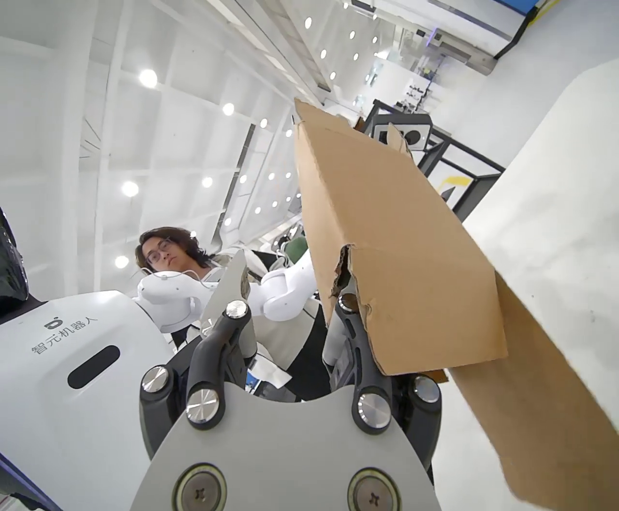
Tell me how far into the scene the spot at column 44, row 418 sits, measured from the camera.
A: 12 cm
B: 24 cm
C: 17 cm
B
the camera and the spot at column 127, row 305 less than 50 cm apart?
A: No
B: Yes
B
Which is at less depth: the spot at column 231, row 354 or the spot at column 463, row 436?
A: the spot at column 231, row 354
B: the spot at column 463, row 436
A
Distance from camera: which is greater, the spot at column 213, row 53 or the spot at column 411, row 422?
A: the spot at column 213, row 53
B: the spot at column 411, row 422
A
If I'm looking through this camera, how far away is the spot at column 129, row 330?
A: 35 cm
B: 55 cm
A
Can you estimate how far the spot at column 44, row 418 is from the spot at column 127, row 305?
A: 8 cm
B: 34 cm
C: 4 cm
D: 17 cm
D
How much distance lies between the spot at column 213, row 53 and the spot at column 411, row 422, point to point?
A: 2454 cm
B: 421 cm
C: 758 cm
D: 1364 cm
B
